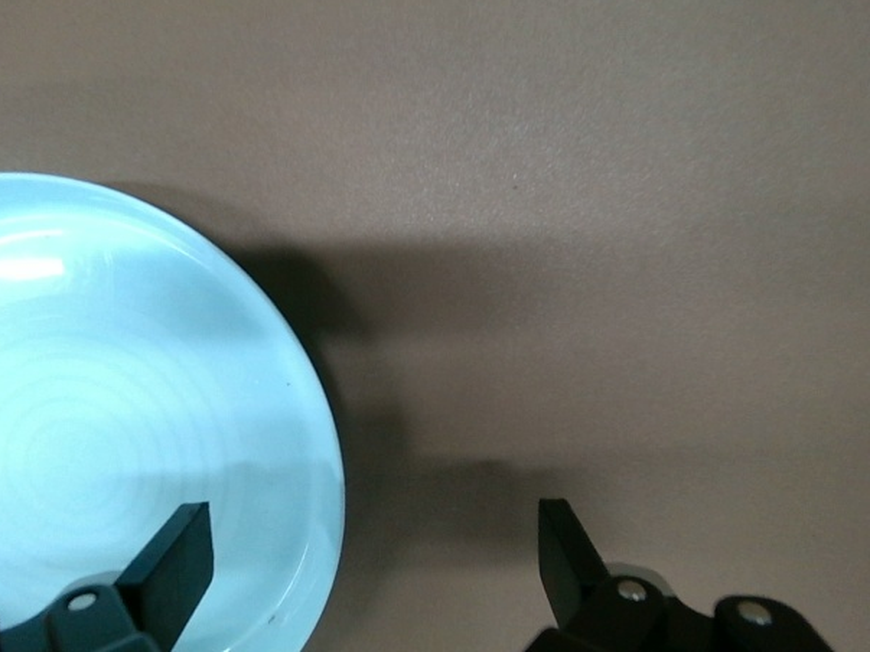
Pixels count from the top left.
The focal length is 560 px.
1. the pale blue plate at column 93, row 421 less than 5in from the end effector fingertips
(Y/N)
Y.
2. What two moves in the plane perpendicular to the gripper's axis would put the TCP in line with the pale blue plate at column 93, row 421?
Left 3.7in / up 0.8in.
